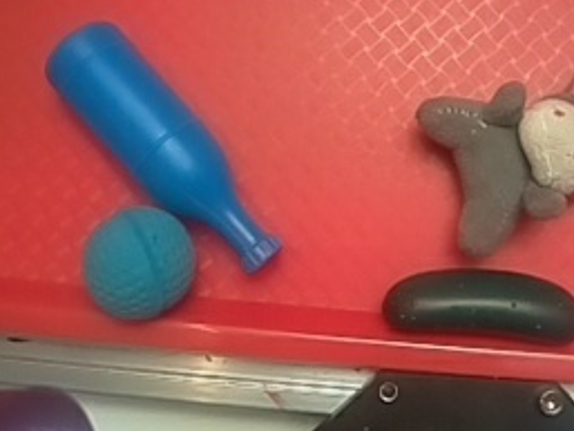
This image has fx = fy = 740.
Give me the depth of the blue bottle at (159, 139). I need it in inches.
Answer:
10.7 inches
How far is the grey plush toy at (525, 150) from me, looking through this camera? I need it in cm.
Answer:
24.8 centimeters
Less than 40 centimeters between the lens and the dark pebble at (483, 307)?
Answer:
Yes
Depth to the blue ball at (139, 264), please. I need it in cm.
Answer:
26.9 centimeters
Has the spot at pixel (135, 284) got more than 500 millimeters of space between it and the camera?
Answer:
No
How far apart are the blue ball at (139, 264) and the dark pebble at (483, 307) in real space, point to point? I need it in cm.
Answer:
12.3 centimeters
